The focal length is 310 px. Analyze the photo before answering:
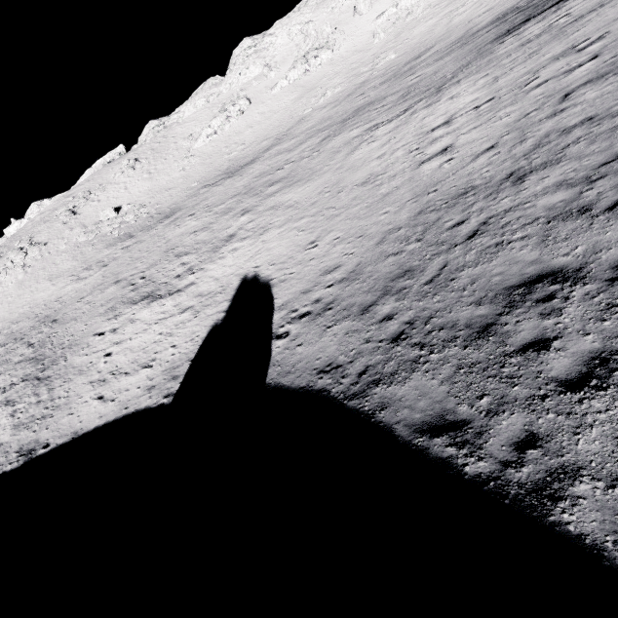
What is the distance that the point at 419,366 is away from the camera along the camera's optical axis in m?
7.51

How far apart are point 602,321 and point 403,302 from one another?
15.6 ft

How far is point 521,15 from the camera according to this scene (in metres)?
23.5

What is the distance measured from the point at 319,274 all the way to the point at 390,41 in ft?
157

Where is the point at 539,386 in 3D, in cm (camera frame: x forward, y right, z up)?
(549, 408, -137)

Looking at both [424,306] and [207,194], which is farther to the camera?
[207,194]

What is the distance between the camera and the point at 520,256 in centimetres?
788

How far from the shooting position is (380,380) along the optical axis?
8.01 meters

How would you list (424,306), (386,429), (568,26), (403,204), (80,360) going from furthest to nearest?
(80,360) > (568,26) > (403,204) > (424,306) > (386,429)

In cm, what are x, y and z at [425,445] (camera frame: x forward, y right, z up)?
(603, 227, -266)

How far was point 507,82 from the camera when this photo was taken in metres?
15.4

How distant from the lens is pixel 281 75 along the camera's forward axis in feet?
178

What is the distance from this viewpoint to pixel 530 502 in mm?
4455

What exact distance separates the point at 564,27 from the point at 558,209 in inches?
588

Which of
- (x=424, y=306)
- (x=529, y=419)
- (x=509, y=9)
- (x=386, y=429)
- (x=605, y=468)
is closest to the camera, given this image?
(x=605, y=468)

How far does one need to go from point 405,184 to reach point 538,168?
6212 millimetres

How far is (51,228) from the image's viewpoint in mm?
48358

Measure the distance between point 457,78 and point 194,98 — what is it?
202 ft

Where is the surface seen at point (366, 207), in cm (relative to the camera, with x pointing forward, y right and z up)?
(1614, 297, 527)

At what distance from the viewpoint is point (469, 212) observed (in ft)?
35.0

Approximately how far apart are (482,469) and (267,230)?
19.5m

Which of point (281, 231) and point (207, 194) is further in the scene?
point (207, 194)

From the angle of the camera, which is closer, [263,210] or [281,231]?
[281,231]
